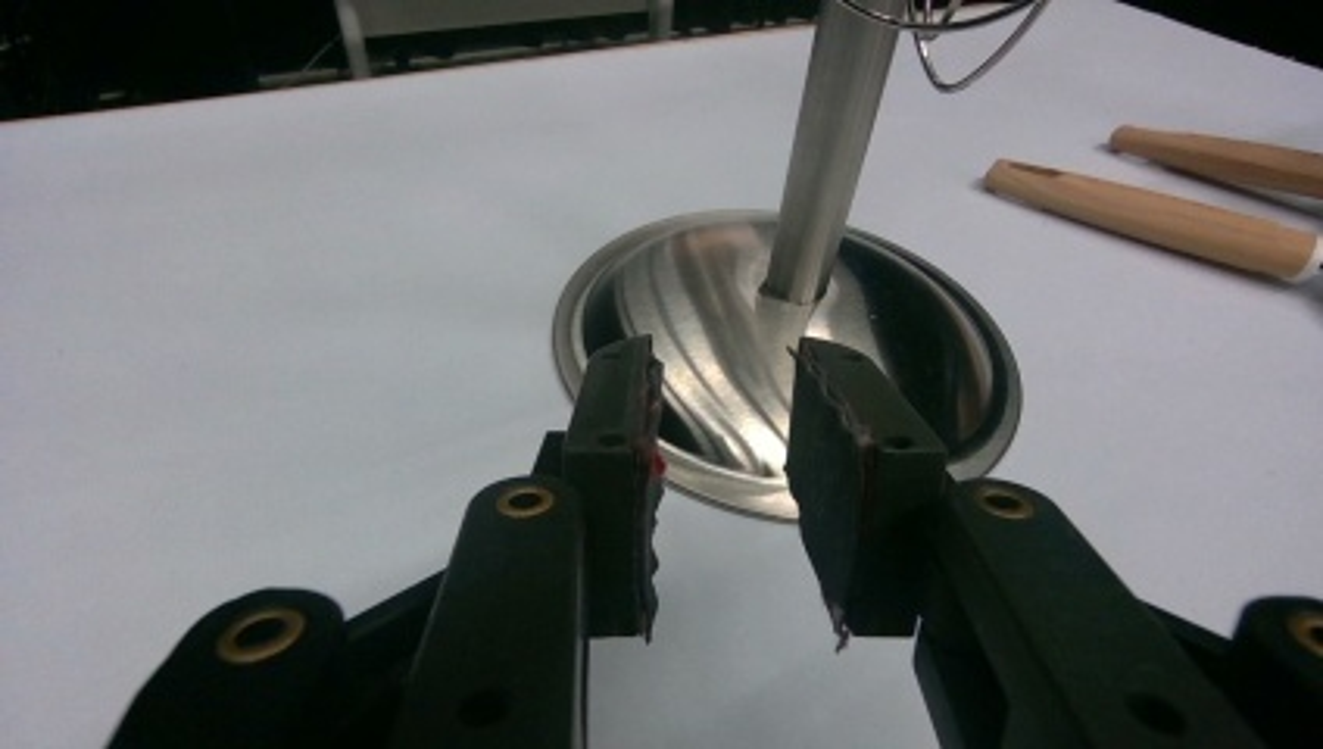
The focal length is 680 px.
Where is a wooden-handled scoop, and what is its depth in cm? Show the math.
Location: (1218, 235)
Edge pixels: (1148, 242), (1160, 193)
Size in the image = sqrt((1160 - 1148)^2 + (242 - 193)^2) = 50 px
Physical size: about 2.0 cm
Distance = focal length * physical size / size in the image = 680 * 2.0 / 50 = 27.2 cm
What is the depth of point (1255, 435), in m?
0.202
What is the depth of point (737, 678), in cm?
14.0
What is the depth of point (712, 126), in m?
0.339
